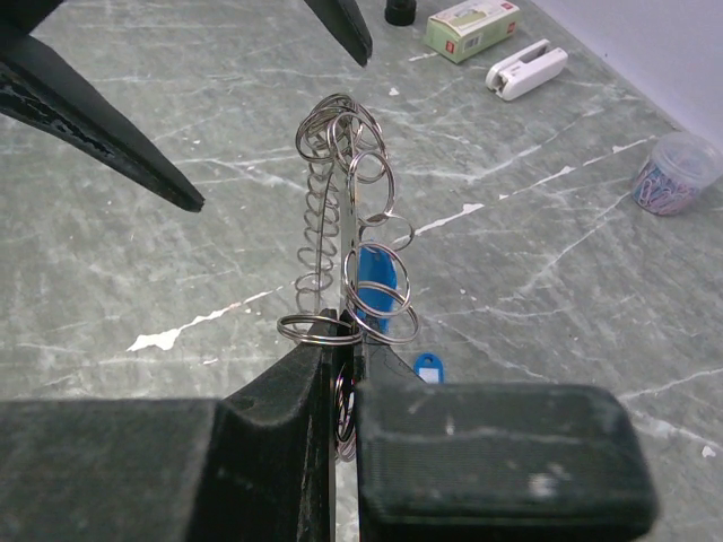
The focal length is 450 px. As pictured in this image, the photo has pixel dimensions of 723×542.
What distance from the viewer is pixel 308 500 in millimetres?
63

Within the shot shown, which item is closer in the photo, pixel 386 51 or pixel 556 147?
pixel 556 147

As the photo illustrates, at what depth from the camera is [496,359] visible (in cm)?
34.5

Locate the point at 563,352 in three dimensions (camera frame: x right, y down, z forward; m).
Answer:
(0.153, 0.067, 0.351)

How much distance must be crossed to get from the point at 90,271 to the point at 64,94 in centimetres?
30.0

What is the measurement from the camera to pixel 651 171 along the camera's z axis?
16.34 inches

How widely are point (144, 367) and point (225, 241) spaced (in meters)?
0.12

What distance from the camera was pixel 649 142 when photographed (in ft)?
1.59

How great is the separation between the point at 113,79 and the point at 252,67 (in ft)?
0.50

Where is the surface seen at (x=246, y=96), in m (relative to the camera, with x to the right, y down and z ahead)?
(-0.135, -0.188, 0.486)

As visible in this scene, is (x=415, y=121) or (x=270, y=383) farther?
(x=415, y=121)

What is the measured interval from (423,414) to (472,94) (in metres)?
0.53

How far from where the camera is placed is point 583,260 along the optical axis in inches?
15.67

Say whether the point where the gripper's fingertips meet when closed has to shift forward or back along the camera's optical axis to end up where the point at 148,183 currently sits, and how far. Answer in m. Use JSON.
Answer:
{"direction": "back", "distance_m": 0.019}

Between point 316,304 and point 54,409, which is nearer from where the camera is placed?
point 54,409

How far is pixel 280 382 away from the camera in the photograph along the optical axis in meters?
0.09

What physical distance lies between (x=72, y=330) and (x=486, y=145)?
41.4 cm

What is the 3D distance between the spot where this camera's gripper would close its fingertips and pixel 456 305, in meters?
0.23

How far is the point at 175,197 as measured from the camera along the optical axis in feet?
0.45

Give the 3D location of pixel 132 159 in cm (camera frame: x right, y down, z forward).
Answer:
(-6.7, -3.1, 12.5)

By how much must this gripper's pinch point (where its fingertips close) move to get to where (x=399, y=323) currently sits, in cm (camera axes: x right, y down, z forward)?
(2.6, 2.7, 20.5)

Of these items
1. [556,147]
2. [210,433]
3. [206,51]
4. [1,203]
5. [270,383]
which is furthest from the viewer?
[206,51]

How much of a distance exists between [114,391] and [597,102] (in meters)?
0.57

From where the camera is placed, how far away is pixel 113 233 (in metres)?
0.39

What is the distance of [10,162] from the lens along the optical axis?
1.381ft

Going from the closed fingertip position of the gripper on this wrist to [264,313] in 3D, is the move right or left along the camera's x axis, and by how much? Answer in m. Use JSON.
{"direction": "left", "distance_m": 0.080}

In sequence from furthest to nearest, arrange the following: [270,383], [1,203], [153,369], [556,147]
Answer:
1. [556,147]
2. [1,203]
3. [153,369]
4. [270,383]
